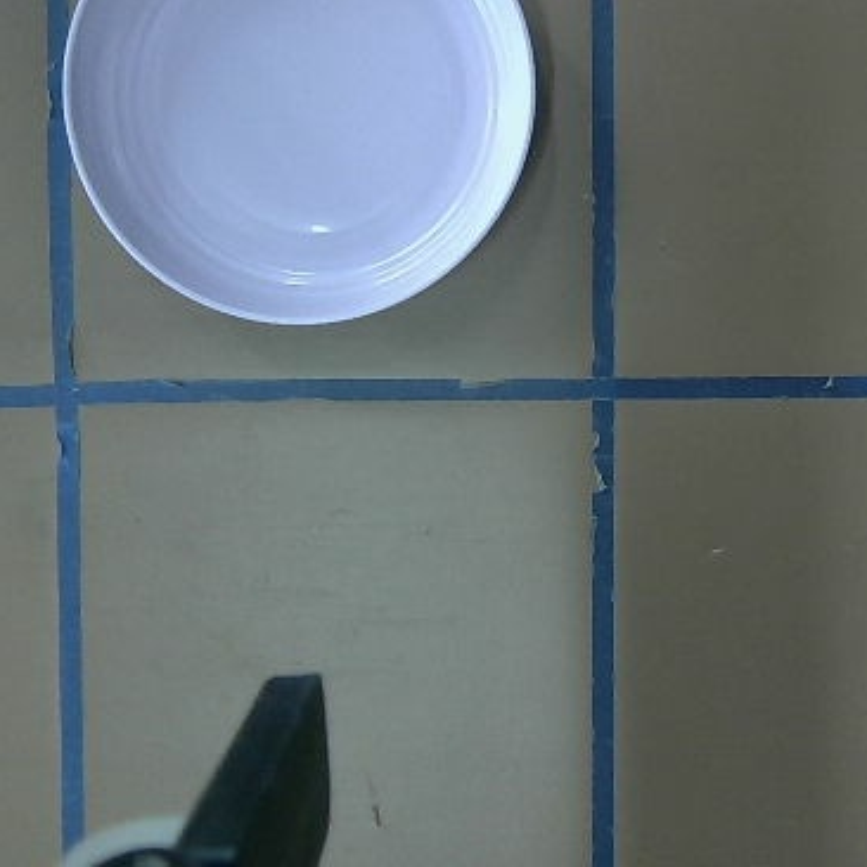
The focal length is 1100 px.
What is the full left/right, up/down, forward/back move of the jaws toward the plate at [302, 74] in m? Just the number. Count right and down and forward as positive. -0.134, -0.121, +0.348
